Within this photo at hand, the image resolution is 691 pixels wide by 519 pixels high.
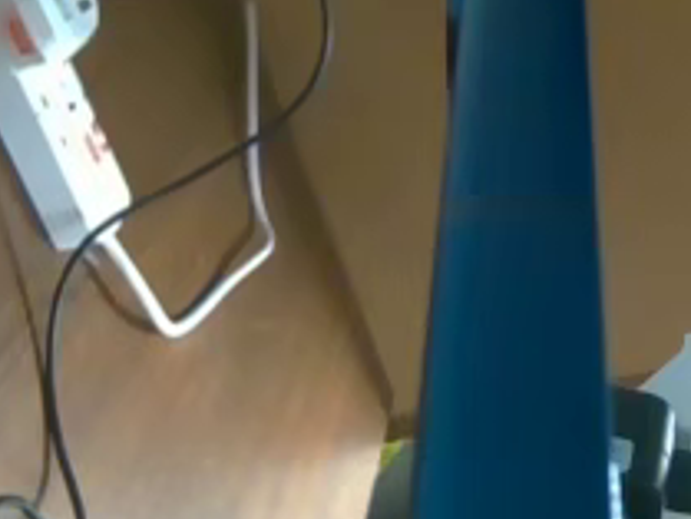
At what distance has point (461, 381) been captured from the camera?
0.258ft

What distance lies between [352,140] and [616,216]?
253 millimetres

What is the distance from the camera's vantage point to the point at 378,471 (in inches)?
40.34

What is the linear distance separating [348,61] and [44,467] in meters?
0.51

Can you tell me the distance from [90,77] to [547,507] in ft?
2.16

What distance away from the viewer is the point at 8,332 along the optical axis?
567 mm

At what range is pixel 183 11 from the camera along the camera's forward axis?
2.765ft

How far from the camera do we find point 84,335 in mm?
627

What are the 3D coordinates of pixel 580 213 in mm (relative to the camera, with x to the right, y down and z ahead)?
(20, -4, 88)

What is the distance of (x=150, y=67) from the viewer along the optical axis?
30.31 inches

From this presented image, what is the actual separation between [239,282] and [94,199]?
0.23 meters

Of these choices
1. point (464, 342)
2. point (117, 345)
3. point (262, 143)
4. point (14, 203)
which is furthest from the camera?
point (262, 143)

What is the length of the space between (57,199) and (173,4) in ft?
0.89

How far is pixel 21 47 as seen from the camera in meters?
0.56

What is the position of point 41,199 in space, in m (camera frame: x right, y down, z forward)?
(-0.158, -0.032, 0.608)

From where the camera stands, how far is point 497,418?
3.00 inches

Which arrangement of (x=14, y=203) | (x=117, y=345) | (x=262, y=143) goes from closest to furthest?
(x=14, y=203) → (x=117, y=345) → (x=262, y=143)

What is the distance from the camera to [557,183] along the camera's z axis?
9.0cm

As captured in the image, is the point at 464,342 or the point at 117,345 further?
the point at 117,345

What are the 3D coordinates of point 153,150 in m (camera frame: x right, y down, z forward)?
(-0.124, -0.073, 0.747)

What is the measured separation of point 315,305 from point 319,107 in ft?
0.59

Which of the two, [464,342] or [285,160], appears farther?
[285,160]
